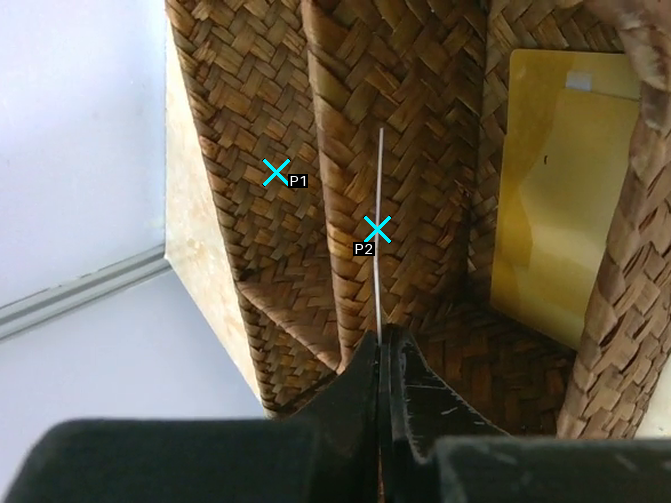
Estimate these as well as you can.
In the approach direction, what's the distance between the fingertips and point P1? 12.1 cm
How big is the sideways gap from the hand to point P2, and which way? left by 0.5 cm
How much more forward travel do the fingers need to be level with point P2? 5.0 cm
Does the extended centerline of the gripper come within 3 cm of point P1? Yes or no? no
